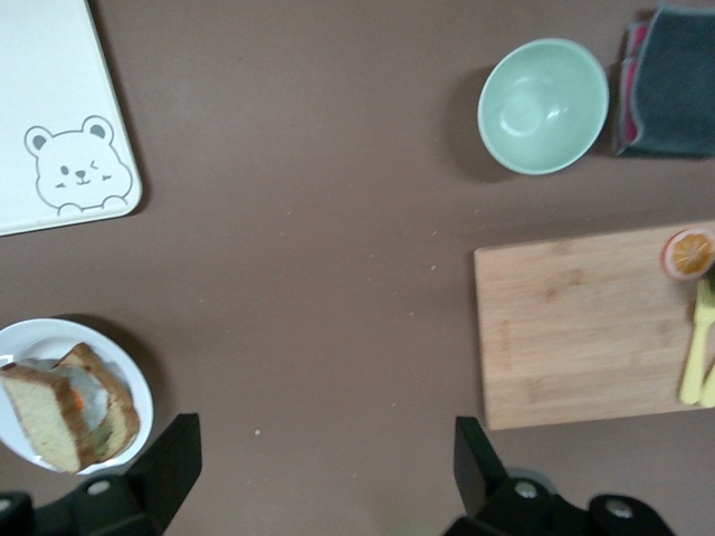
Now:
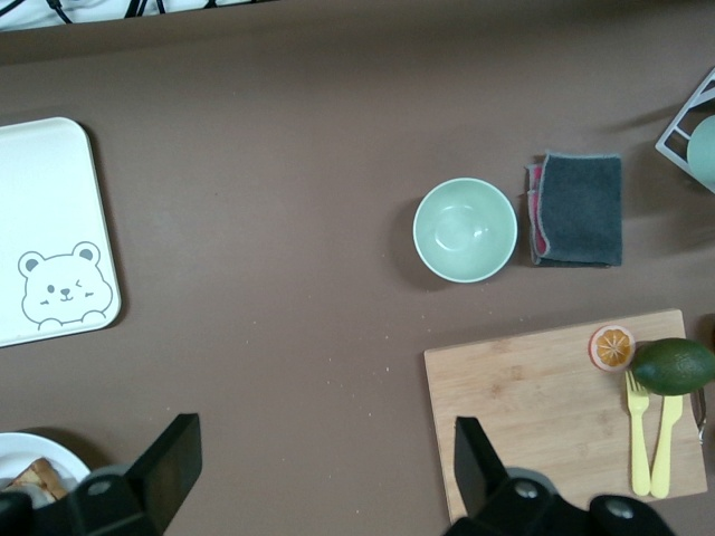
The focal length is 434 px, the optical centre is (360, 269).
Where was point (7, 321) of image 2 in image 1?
[23, 204]
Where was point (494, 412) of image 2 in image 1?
[545, 317]
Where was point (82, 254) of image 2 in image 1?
[93, 130]
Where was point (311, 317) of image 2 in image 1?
[351, 209]
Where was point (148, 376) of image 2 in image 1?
[177, 267]
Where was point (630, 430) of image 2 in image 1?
[690, 341]
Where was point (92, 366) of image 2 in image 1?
[119, 255]
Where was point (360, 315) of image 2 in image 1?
[406, 208]
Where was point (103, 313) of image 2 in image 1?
[124, 199]
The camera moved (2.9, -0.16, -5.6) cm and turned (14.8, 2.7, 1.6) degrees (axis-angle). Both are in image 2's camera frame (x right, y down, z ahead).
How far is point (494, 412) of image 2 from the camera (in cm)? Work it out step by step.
Same point in image 1: (545, 317)
Lens distortion: small
Without the rotation = (545, 317) rotated by (-14.8, -2.7, -1.6) degrees = (535, 429)
Parallax in x = 535 - 494 = 41 px
Pixels from centre = 535 - 360 = 175 px
Depth = (focal length * move right - pixels from centre * move ahead) / parallax = (434 * 2.9 - 175 * (-5.6)) / 41 = (1258.6 - (-980)) / 41 = 2238.6 / 41 = 54.6 cm
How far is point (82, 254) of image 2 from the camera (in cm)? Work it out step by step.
Same point in image 1: (93, 130)
Lens distortion: small
Without the rotation = (93, 130) rotated by (-14.8, -2.7, -1.6) degrees = (75, 252)
Parallax in x = 75 - 82 = -7 px, too small to triangulate
Estimated depth: about 54.3 cm
